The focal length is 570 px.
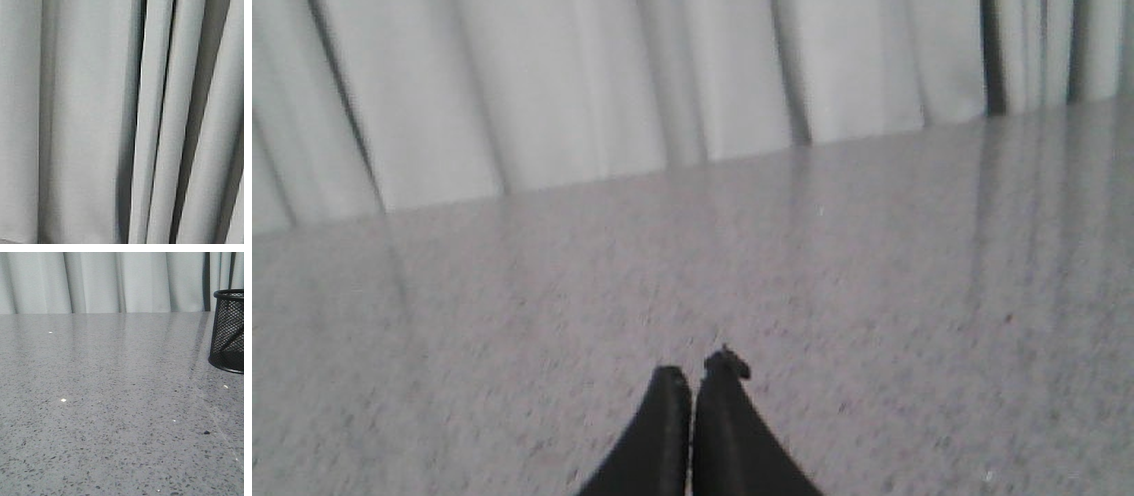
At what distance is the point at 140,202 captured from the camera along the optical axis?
70.0 centimetres

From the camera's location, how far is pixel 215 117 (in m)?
0.70

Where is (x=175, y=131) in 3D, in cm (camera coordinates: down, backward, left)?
(1.2, -69.1, -6.4)

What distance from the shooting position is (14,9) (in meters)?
0.65

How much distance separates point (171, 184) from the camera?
2.309 ft

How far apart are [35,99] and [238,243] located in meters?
0.30

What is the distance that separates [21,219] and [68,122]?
0.440 feet

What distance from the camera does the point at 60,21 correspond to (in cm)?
70.5

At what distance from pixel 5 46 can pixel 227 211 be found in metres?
0.34

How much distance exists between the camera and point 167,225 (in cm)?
71.3

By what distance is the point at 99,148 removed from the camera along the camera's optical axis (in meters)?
0.71

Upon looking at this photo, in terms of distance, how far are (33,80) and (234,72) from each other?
23.7 centimetres

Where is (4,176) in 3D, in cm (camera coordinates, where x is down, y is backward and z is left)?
(6.5, -67.8, 14.1)

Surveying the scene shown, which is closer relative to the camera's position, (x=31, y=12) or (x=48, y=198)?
(x=31, y=12)

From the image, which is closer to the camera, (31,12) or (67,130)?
(31,12)

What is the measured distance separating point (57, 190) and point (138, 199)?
0.351 ft

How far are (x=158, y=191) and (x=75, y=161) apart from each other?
0.11m

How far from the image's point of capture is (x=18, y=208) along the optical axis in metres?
0.69

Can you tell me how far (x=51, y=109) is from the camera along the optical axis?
2.352ft

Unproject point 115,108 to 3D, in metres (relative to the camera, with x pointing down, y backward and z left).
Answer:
(-0.016, -0.700, 0.008)
